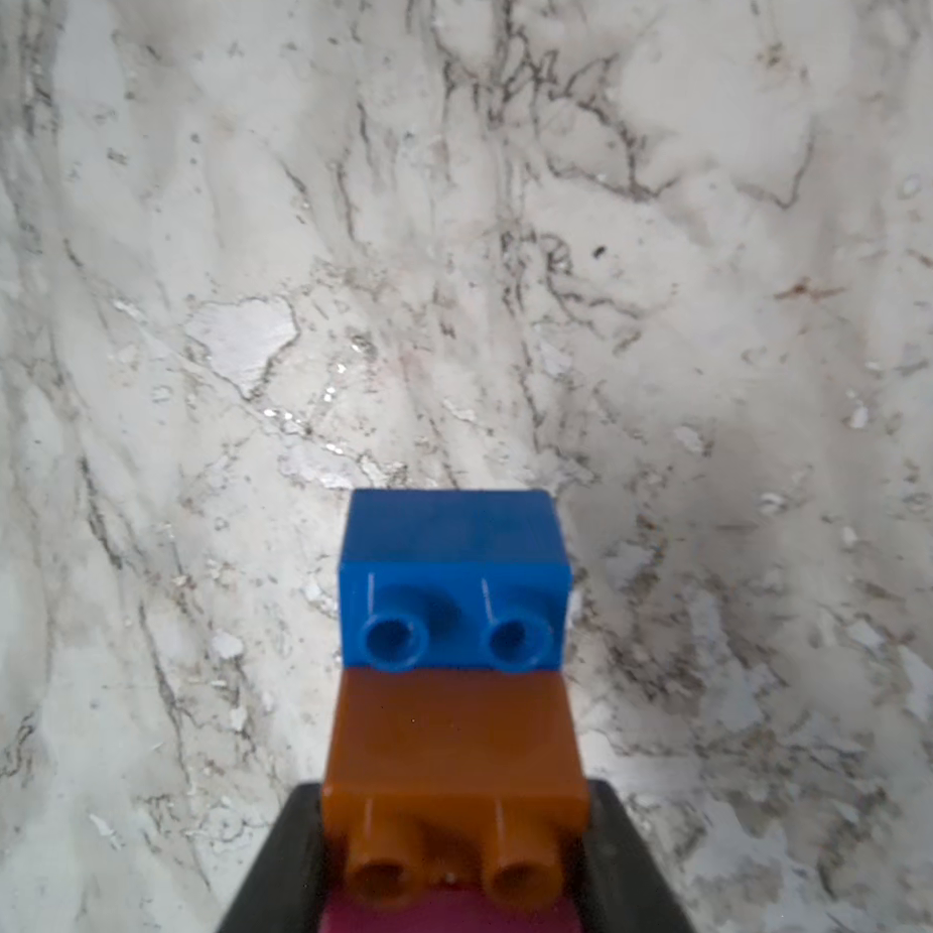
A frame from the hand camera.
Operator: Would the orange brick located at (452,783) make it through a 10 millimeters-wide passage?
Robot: no
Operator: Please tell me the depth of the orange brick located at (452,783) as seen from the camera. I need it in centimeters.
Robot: ~8 centimeters
